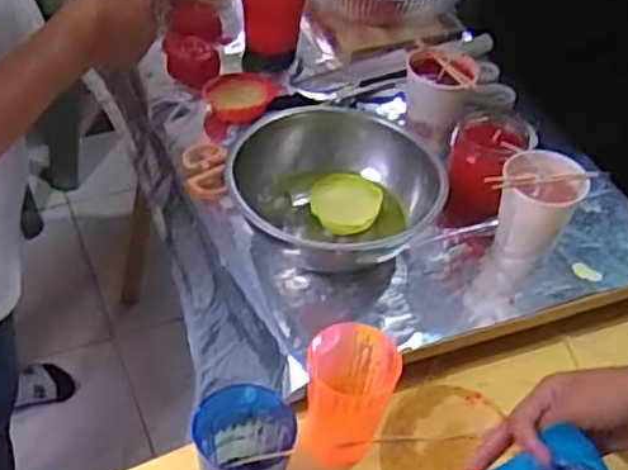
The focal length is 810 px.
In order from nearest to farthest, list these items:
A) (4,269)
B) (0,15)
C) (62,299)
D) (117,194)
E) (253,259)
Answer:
(0,15) → (253,259) → (4,269) → (62,299) → (117,194)

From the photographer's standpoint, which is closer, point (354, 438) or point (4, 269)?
point (354, 438)

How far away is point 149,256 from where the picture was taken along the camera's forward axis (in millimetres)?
1521

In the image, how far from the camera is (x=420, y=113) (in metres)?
0.865

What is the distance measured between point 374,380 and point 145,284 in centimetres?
99.7

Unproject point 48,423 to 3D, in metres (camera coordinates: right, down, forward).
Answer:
(-0.462, 0.330, 1.401)

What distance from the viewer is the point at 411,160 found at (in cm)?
74.7

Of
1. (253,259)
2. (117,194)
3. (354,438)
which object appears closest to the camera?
(354,438)

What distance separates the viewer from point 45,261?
1.678m

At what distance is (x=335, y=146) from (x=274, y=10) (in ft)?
0.769

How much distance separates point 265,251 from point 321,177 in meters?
0.088

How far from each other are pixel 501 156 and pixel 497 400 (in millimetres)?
218

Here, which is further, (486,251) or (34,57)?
(486,251)

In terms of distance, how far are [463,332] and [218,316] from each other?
0.804ft

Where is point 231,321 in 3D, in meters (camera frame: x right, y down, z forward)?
(-0.080, 0.084, 0.785)

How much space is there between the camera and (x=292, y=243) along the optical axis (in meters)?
0.659

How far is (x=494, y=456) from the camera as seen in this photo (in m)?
0.606

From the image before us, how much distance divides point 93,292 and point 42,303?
11.1cm

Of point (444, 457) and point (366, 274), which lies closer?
point (444, 457)

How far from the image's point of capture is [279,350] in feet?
2.214

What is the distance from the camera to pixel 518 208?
696 mm

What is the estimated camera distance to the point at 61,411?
140.4 centimetres

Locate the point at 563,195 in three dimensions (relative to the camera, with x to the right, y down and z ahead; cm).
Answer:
(21.2, -3.3, 69.7)
